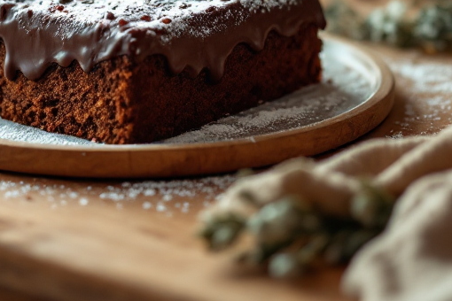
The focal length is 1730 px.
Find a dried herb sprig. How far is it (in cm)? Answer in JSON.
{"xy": [299, 230], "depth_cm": 77.2}
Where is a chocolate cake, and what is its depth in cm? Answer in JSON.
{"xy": [125, 42], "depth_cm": 88.0}
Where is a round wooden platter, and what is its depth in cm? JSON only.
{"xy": [136, 156], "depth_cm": 86.4}
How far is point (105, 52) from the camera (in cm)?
88.8
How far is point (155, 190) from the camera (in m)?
0.857
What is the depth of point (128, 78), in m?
0.879
